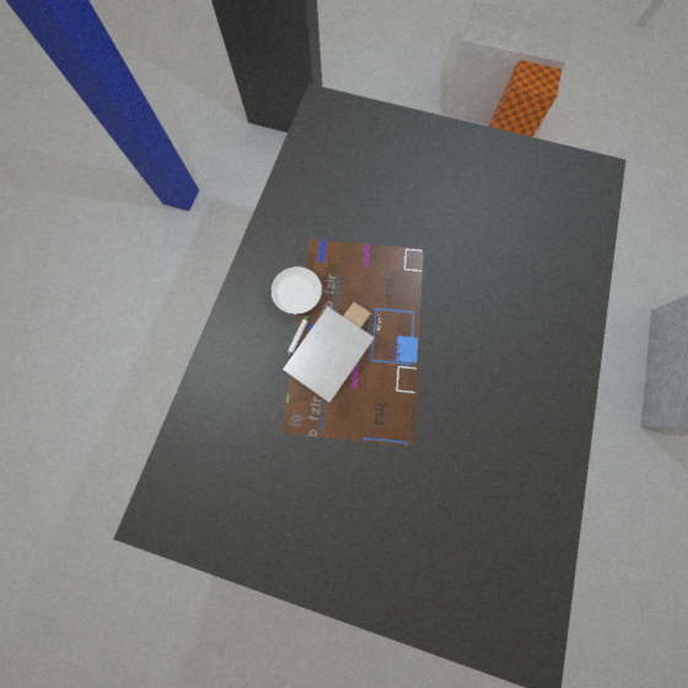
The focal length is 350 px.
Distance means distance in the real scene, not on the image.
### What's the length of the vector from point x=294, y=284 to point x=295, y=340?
17 cm

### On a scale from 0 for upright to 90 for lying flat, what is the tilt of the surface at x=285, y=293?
90 degrees

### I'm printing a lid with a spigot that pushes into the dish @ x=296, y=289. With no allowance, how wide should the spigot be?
14 cm

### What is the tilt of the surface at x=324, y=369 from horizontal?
8 degrees

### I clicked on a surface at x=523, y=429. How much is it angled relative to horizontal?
0 degrees

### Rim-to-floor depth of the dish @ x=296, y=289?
2 cm

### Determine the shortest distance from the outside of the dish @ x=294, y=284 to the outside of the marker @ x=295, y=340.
1 cm

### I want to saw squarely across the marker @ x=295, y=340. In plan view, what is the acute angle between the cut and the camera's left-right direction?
23 degrees

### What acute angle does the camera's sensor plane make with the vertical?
75 degrees

